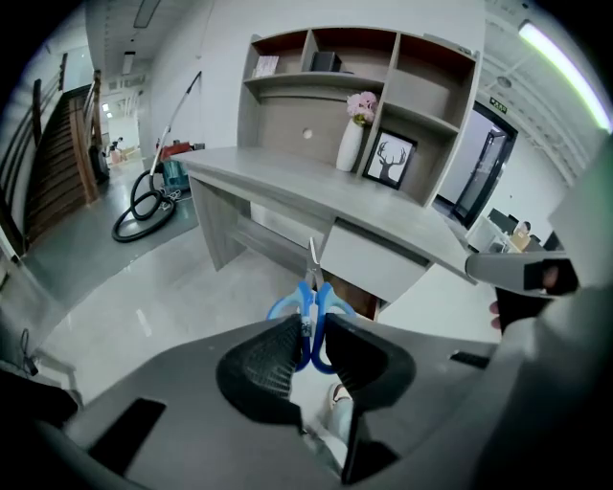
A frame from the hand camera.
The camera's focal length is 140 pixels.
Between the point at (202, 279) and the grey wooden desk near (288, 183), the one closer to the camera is the grey wooden desk near (288, 183).
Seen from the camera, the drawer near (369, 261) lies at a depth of 27.5 centimeters.
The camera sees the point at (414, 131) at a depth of 38.3 centimeters.
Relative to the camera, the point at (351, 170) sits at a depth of 54.8 centimeters.
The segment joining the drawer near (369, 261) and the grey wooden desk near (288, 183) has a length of 22.4 centimeters.
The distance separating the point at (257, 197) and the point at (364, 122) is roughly 43.9 centimeters.
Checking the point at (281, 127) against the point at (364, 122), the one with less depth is the point at (364, 122).
